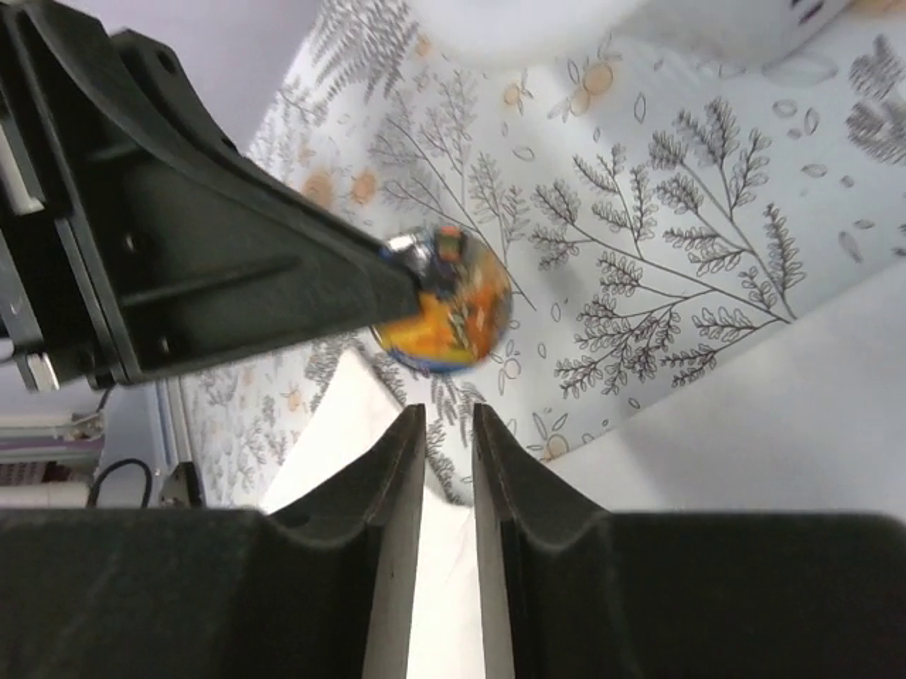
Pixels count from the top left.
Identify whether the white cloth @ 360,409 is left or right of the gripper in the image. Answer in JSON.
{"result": "left"}
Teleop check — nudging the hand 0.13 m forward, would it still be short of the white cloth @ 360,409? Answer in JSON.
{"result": false}
